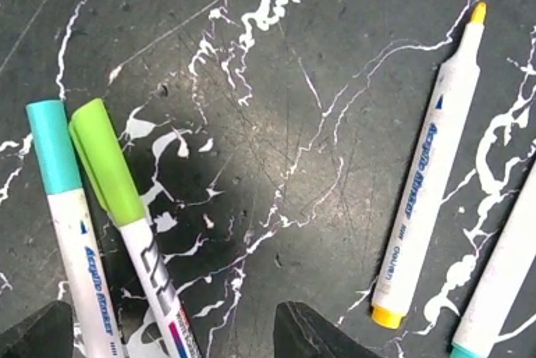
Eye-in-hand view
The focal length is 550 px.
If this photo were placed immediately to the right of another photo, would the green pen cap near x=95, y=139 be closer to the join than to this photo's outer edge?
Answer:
Yes
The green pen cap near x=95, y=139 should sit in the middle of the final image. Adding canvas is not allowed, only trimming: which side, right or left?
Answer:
Right
